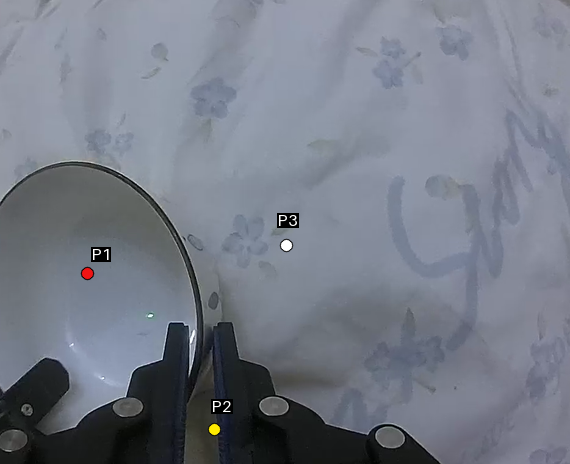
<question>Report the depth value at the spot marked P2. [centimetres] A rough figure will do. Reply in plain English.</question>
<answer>14 centimeters or so.</answer>
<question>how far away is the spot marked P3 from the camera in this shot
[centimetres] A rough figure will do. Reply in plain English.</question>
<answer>Roughly 15 centimeters from the viewpoint.</answer>
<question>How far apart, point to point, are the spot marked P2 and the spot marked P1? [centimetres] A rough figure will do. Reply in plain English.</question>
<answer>Roughly 9 centimeters.</answer>
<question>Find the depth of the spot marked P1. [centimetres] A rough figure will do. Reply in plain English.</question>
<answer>15 centimeters, roughly.</answer>
